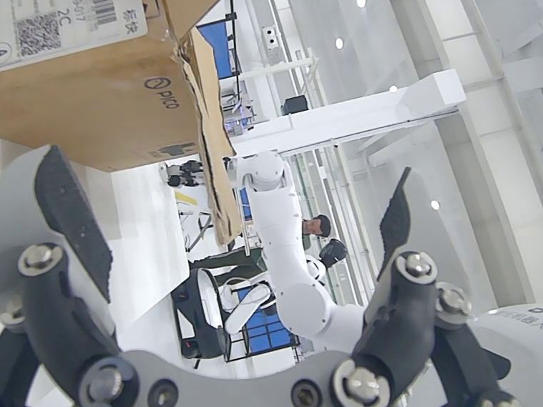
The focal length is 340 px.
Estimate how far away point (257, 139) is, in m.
5.55
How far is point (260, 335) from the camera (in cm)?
356.6
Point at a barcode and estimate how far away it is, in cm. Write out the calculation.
Location: (36, 33)
Edge pixels: (16, 39), (59, 29)
Size in pixels = √((59 − 16)² + (39 − 29)²) = 44 px
Real size ≈ 2.8 cm
Depth = focal length × real size / size in pixels = 340 × 2.8 / 44 = 21.6 cm
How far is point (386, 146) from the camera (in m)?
6.53
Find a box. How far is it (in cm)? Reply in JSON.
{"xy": [64, 13], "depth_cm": 21.3}
